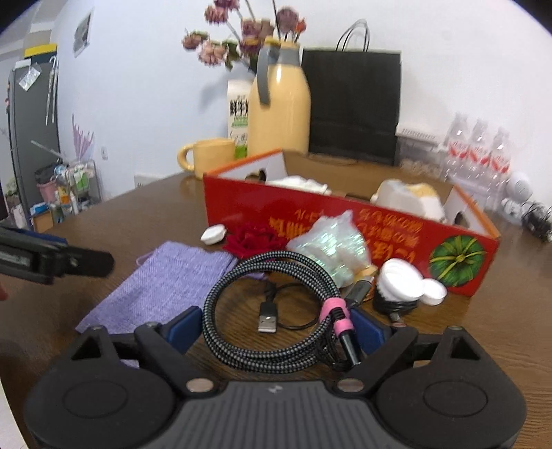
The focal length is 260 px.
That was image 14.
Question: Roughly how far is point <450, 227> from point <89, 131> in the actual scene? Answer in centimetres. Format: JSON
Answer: {"answer_cm": 197.9}

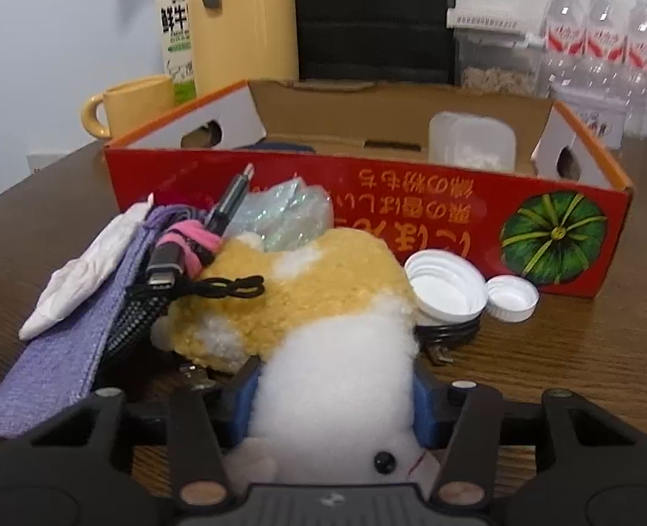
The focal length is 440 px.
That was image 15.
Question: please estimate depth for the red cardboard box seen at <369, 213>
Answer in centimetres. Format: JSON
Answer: {"answer_cm": 23.4}

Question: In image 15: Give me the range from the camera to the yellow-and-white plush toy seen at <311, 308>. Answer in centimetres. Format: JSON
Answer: {"answer_cm": 13.2}

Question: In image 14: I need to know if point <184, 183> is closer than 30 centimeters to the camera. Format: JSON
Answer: {"answer": false}

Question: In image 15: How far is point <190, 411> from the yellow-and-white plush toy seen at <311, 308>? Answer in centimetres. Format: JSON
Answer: {"answer_cm": 5.7}

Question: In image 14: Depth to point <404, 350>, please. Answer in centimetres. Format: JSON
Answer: {"answer_cm": 7.0}

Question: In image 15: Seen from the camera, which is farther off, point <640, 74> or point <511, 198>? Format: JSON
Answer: {"answer": "point <640, 74>"}

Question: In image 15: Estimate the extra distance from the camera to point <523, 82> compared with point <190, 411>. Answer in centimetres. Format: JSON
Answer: {"answer_cm": 39.2}

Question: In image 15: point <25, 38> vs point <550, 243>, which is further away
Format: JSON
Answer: {"answer": "point <25, 38>"}

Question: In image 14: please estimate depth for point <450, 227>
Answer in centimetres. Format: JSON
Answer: {"answer_cm": 19.0}

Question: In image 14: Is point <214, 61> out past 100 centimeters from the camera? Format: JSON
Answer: {"answer": false}

